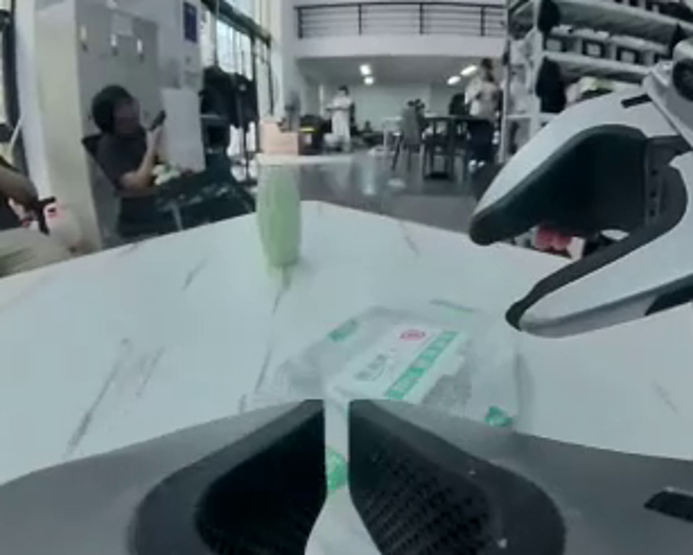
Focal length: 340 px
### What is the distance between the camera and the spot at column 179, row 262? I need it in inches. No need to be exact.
Approximately 18 in.

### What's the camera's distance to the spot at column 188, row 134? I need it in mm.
It's about 2737 mm away.

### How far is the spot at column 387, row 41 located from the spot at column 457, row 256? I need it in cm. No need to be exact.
roughly 558 cm

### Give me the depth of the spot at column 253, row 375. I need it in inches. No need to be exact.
I'd estimate 10 in.

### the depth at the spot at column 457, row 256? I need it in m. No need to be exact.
It's 0.47 m away.

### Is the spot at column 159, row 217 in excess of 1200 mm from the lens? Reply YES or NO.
YES

